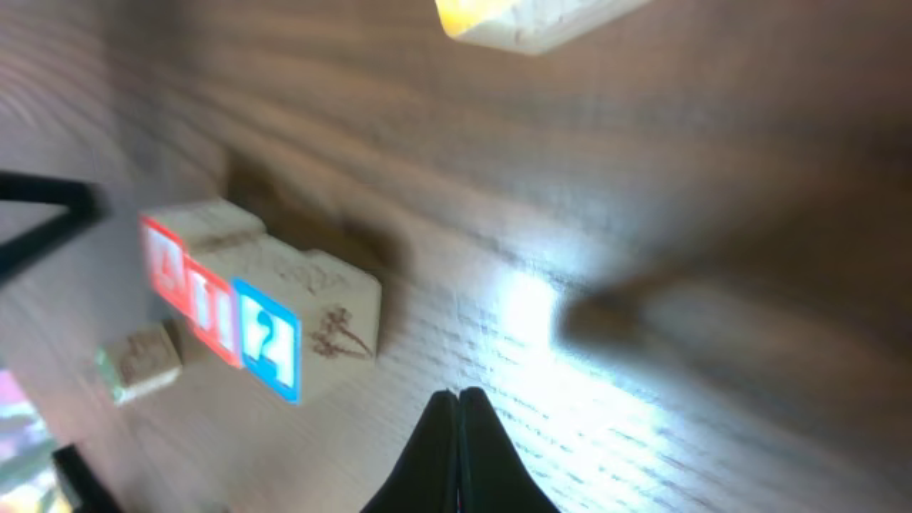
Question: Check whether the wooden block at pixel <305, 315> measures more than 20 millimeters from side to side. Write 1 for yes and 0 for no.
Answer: 1

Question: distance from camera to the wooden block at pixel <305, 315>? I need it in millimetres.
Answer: 119

